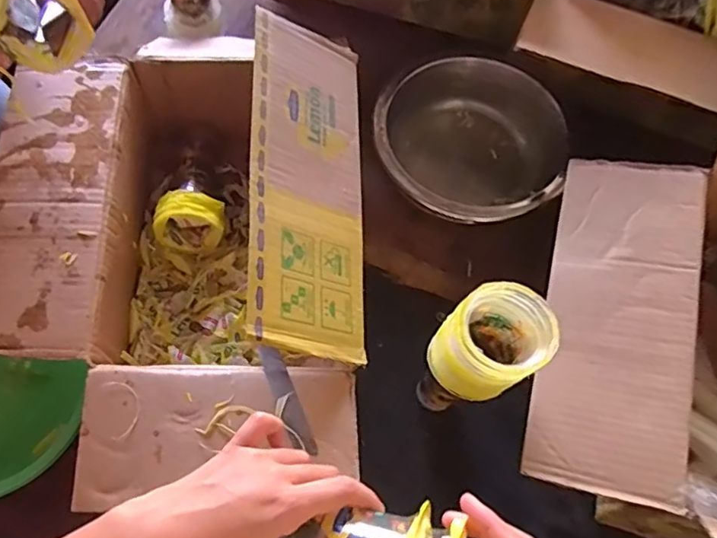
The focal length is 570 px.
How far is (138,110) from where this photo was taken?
2.015 ft

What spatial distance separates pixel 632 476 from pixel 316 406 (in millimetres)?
260

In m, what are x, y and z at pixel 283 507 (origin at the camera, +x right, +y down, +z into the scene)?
(-0.041, 0.129, 0.292)

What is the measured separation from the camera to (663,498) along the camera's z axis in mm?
480

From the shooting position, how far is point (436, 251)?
71.0 centimetres

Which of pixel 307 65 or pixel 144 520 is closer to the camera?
pixel 144 520

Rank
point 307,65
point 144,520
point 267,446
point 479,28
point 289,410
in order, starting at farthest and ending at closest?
point 479,28 → point 307,65 → point 289,410 → point 267,446 → point 144,520

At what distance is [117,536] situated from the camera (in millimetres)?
266

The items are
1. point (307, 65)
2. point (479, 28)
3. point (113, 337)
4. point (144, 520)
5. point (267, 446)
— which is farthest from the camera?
point (479, 28)

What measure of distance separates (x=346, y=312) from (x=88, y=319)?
228mm

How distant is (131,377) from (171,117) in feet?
1.081

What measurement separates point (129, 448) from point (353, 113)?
0.384 meters

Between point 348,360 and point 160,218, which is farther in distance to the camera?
point 160,218

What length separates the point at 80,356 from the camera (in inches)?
18.02

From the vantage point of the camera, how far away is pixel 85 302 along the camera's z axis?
47.7 cm

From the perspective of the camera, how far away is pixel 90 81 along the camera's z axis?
22.71 inches

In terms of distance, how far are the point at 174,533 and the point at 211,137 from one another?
1.639 feet

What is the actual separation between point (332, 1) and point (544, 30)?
32.6 cm

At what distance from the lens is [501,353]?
0.519 meters

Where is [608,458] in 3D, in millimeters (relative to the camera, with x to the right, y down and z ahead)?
(201, 160, 498)

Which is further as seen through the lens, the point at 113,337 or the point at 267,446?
the point at 113,337

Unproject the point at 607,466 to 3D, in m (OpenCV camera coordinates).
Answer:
(0.199, 0.165, 0.495)

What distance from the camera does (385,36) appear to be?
0.859m
